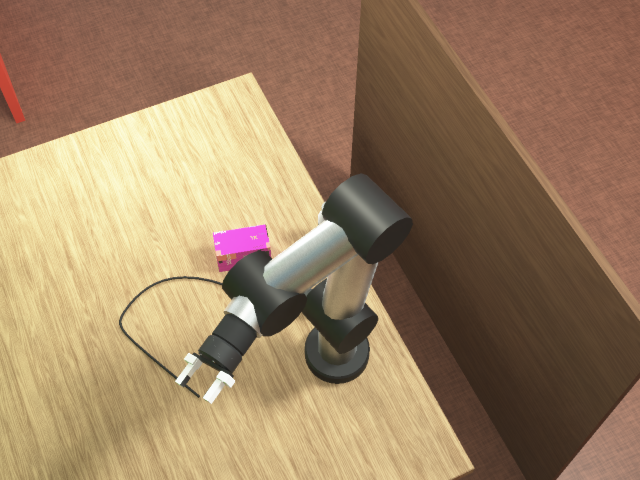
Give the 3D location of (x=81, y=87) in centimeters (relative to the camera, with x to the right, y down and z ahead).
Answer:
(-86.8, -55.5, 321.8)

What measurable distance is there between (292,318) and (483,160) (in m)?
0.645

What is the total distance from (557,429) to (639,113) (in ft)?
4.873

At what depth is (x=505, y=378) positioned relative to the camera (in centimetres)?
234.8

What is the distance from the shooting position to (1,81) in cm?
294.3

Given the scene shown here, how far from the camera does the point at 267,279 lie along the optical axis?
155.0 centimetres

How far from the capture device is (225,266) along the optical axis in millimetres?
2002

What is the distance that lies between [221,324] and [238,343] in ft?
0.154

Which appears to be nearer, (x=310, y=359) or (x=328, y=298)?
(x=328, y=298)

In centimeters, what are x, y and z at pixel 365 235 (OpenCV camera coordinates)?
(7.5, -0.7, 145.4)

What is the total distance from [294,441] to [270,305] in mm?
414

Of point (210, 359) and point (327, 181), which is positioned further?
point (327, 181)

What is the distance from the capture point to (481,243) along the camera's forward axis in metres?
2.166

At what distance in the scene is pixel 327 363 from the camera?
1.867 m

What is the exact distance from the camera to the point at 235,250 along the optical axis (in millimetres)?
1963

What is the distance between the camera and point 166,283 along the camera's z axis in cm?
200.3

